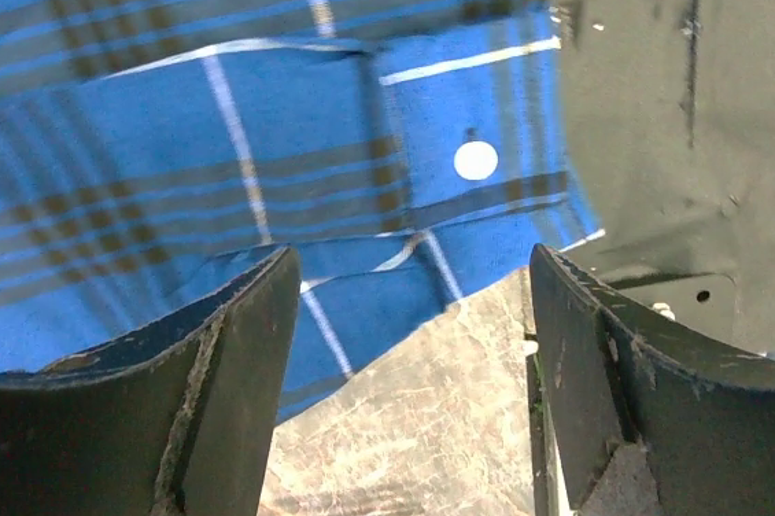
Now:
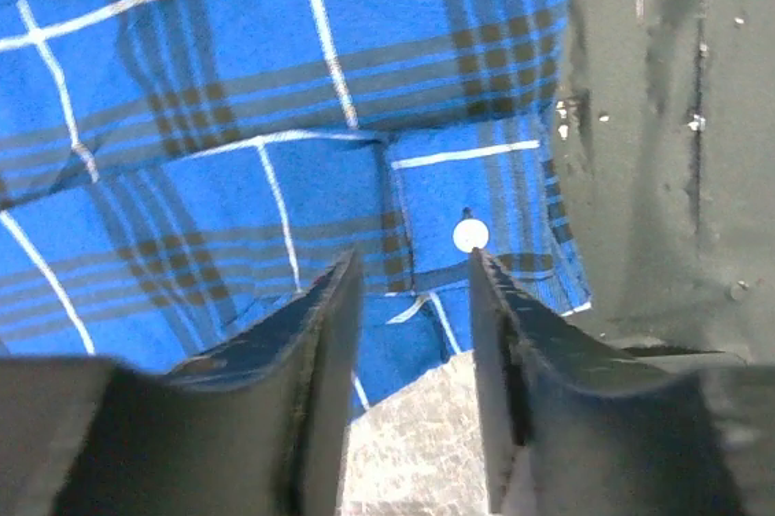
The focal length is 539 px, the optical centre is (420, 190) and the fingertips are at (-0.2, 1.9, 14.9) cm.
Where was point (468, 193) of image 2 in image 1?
[474, 109]
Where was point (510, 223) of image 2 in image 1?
[522, 141]
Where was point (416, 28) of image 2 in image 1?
out of view
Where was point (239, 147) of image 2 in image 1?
[179, 62]
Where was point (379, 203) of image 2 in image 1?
[366, 127]
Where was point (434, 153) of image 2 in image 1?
[435, 61]
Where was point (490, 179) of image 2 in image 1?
[499, 90]
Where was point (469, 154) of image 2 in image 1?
[478, 60]
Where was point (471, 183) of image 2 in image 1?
[477, 96]
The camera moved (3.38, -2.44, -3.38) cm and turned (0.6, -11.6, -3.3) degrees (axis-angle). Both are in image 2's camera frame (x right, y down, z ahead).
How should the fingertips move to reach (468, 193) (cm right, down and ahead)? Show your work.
Same point in image 1: (474, 109)
Lens distortion: small
With the camera's turn undone = (474, 109) rotated by (-0.6, 11.6, 3.3) degrees = (593, 118)
Disparity in x = 593 − 468 = 125 px
Pixels from centre = 593 − 420 = 173 px
Depth = (focal length × move right − pixels from centre × move ahead) / disparity = (539 × 3.38 − 173 × (-3.38)) / 125 = (1821.82 − (-584.74)) / 125 = 2406.56 / 125 = 19.3 cm
Right of the camera = (x − centre x) × depth / focal length = (468 − 420) × 19.3 / 539 = 1.7 cm
Down from the camera = (y − centre y) × depth / focal length = (193 − 190) × 19.3 / 539 = 0.1 cm
From the fingertips = (right, down, depth) − fingertips = (1.7, 0.1, 19.3) − (-0.2, 1.9, 14.9) = (1.9, -1.8, 4.4) cm
Between the fingers? no
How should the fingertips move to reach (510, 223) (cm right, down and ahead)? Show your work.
Same point in image 1: (522, 141)
Lens distortion: small
With the camera's turn undone = (522, 141) rotated by (-0.6, 11.6, 3.3) degrees = (644, 153)
Disparity in x = 644 − 510 = 134 px
Pixels from centre = 644 − 420 = 224 px
Depth = (focal length × move right − pixels from centre × move ahead) / disparity = (539 × 3.38 − 224 × (-3.38)) / 134 = (1821.82 − (-757.12)) / 134 = 2578.94 / 134 = 19.2 cm
Right of the camera = (x − centre x) × depth / focal length = (510 − 420) × 19.2 / 539 = 3.2 cm
Down from the camera = (y − centre y) × depth / focal length = (223 − 190) × 19.2 / 539 = 1.2 cm
From the fingertips = (right, down, depth) − fingertips = (3.2, 1.2, 19.2) − (-0.2, 1.9, 14.9) = (3.4, -0.7, 4.3) cm
Between the fingers? no
